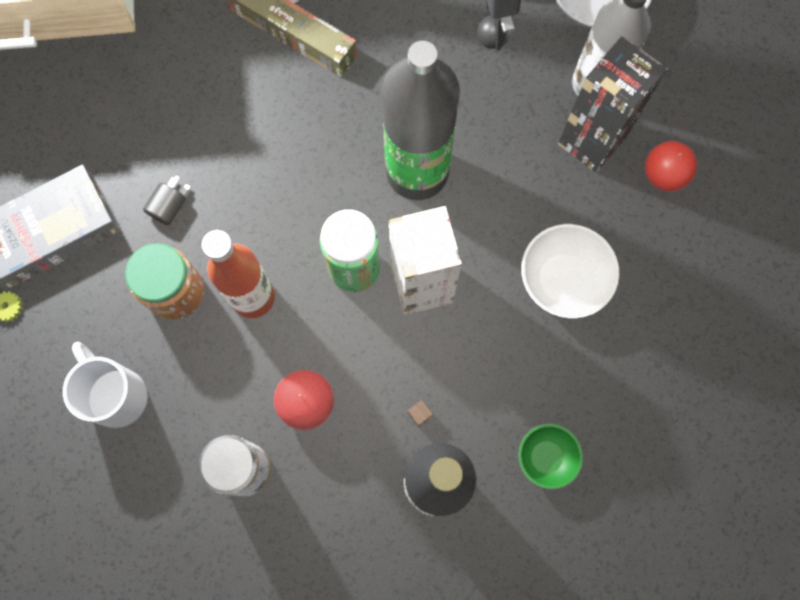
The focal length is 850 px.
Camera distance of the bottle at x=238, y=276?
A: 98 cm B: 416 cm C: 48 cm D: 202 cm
A
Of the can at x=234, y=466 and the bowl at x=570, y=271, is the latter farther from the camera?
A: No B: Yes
B
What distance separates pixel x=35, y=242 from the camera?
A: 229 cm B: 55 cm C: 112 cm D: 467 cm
C
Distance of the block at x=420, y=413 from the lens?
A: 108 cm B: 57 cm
A
